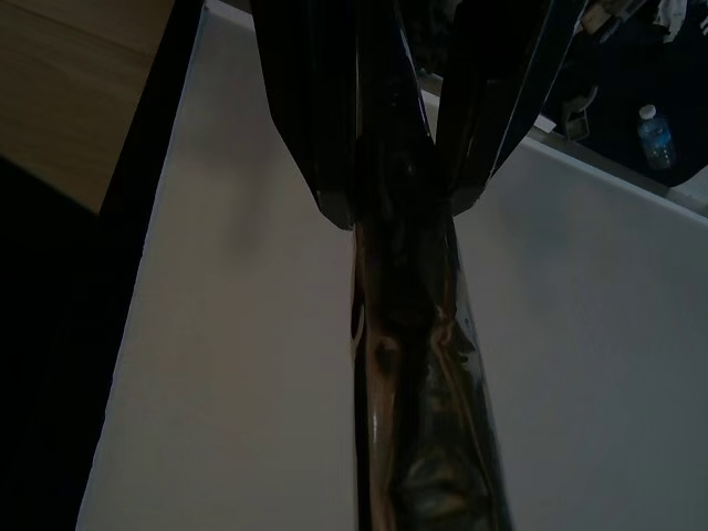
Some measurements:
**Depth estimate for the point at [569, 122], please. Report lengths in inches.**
Depth: 32.7 in.

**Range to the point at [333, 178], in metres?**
Estimated at 0.084 m.

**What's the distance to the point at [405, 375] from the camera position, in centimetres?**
6.7 cm from the camera.

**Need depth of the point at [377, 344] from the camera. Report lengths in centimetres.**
I'd say 7.1 cm.

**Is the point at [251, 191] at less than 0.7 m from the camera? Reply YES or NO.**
YES

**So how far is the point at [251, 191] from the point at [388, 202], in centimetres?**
Somewhere around 35.6 cm.

